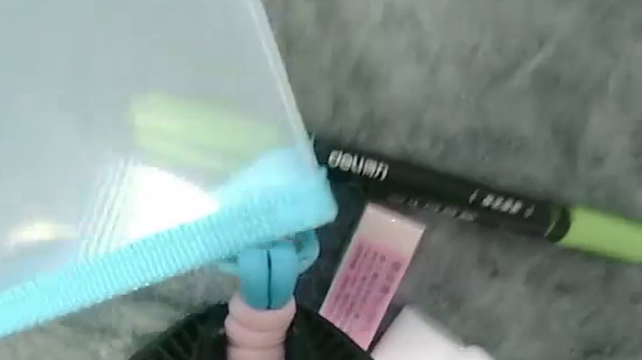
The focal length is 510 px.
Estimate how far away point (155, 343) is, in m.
0.111
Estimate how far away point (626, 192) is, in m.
0.150
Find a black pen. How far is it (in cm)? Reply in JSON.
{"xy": [393, 182], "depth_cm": 14.5}
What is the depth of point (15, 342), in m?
0.171
